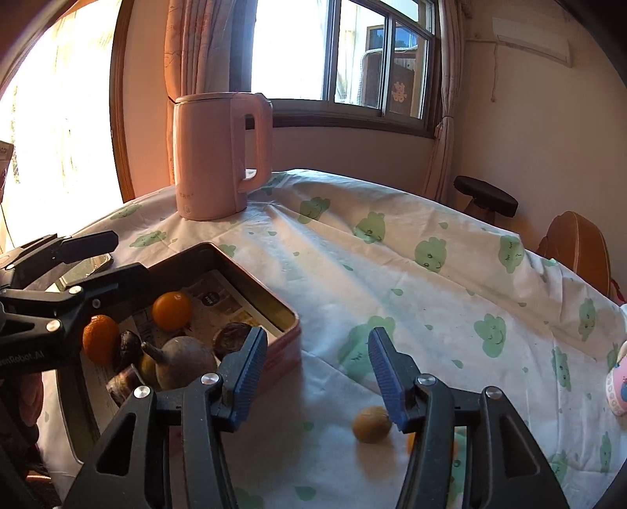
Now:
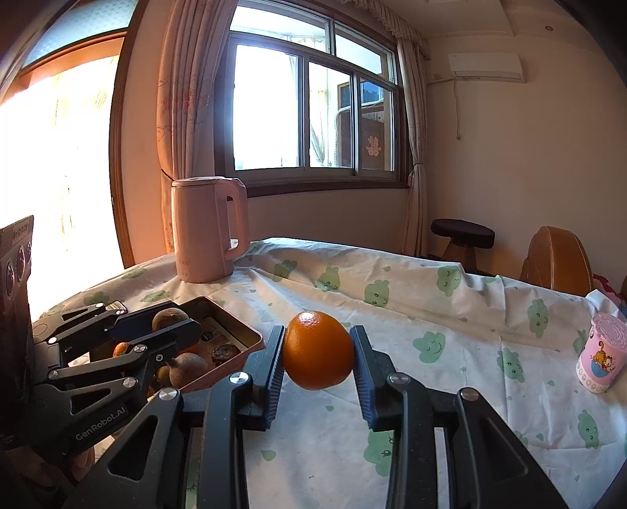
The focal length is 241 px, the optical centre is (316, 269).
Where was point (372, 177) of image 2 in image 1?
[398, 121]
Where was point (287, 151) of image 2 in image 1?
[310, 84]
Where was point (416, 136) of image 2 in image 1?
[449, 88]
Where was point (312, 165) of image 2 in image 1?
[336, 100]
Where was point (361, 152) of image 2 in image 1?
[389, 95]
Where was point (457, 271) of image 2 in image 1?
[519, 244]
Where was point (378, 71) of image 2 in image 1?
[415, 18]
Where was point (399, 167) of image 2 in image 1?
[428, 116]
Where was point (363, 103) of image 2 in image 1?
[395, 47]
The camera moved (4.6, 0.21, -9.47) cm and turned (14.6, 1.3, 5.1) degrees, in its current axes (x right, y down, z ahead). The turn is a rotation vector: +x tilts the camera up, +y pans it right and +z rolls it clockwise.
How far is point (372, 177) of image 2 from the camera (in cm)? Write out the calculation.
In image 1: (398, 121)
Lens distortion: too large to triangulate
Depth by eye ≈ 193.4 cm
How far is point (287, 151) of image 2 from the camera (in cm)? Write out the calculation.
In image 1: (310, 84)
Lens distortion: too large to triangulate
Depth by eye ≈ 141.5 cm
